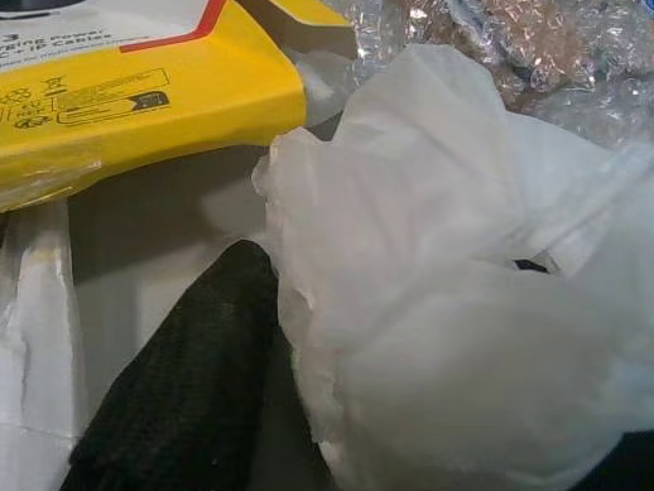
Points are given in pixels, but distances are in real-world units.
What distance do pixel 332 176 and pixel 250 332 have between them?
0.03 m

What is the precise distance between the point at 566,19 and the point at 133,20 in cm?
10.9

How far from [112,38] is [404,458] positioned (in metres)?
0.12

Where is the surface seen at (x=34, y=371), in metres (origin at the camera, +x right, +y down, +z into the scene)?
(-0.044, 0.019, 0.079)

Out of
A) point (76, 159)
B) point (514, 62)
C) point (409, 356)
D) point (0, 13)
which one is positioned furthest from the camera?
point (0, 13)

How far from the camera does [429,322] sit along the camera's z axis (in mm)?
61

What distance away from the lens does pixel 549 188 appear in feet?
0.24

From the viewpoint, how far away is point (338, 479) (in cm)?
7.0

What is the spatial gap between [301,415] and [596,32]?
4.53 inches

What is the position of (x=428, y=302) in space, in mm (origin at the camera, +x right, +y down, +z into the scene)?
(12, 7, 62)

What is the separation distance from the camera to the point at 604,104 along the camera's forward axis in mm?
122

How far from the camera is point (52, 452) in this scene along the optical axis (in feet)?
0.23

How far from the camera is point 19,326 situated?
3.29 inches

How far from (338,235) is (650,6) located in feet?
0.46

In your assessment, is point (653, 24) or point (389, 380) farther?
point (653, 24)

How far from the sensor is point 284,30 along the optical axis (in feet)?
0.36

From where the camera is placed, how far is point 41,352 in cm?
8.1

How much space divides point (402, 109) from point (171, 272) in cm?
5.8

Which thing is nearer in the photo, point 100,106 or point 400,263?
point 400,263

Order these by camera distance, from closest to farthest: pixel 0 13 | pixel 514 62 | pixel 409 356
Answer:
pixel 409 356 → pixel 514 62 → pixel 0 13

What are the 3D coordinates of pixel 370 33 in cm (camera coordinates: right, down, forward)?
(1.0, -5.1, 12.1)

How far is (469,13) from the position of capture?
0.12 meters

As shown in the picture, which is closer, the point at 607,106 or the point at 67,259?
the point at 67,259
